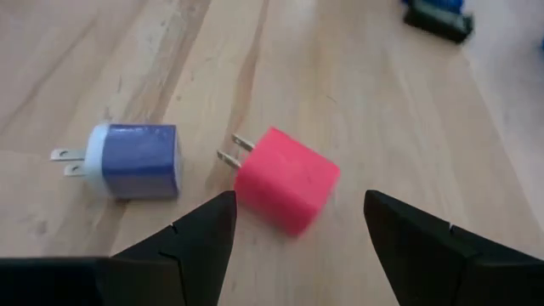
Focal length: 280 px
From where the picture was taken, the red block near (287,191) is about 0.117 metres away.
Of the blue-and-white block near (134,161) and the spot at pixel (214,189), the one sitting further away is the spot at pixel (214,189).
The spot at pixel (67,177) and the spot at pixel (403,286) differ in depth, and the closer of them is the spot at pixel (403,286).
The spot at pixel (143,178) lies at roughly 0.117 metres from the camera.
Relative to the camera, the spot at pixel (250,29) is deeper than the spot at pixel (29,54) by 0.054 metres.
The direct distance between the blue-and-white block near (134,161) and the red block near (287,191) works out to 0.066 metres.
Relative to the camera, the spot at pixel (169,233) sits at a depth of 0.070 metres.
